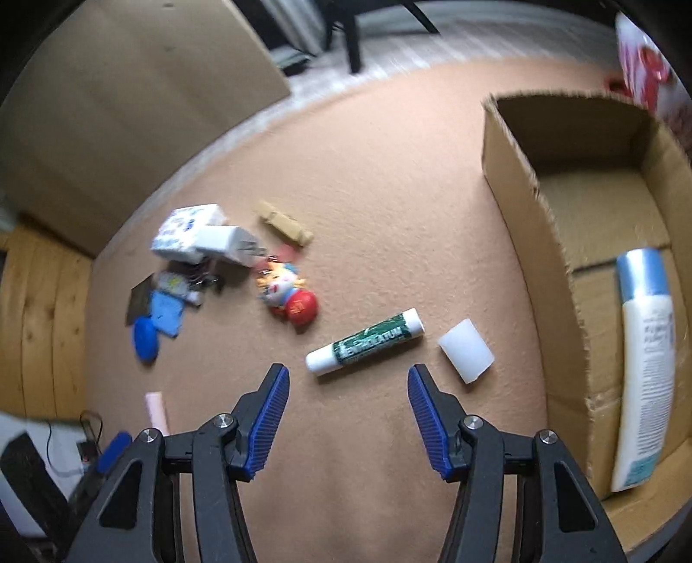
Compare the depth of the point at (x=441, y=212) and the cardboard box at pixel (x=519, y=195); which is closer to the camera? cardboard box at pixel (x=519, y=195)
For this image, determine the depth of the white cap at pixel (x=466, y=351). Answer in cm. 12.8
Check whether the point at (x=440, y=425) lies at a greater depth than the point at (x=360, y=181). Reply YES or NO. NO
